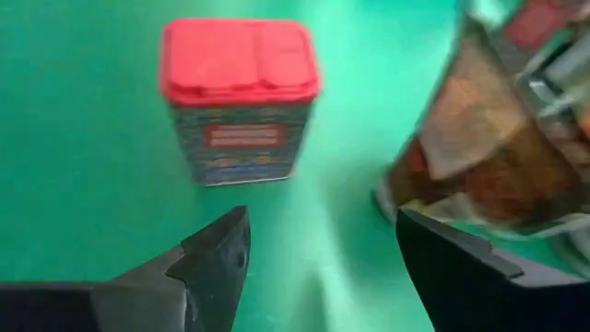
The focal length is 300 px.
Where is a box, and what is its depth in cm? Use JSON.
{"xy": [241, 75], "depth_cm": 11.7}
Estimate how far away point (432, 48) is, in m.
0.27
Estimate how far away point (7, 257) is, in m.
0.15
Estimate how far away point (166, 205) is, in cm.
17.2
